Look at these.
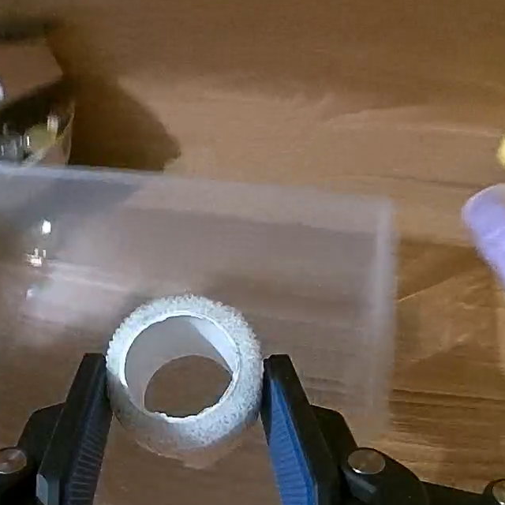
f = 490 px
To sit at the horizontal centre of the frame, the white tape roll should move right.
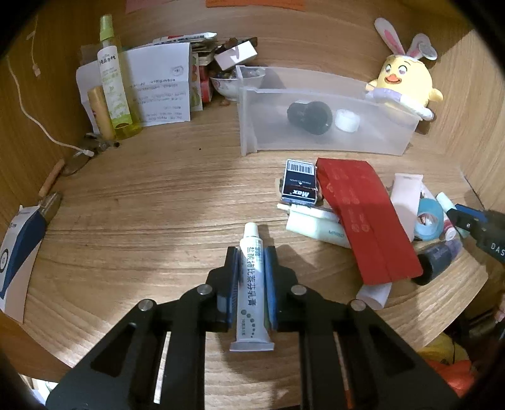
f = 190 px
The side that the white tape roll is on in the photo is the right.
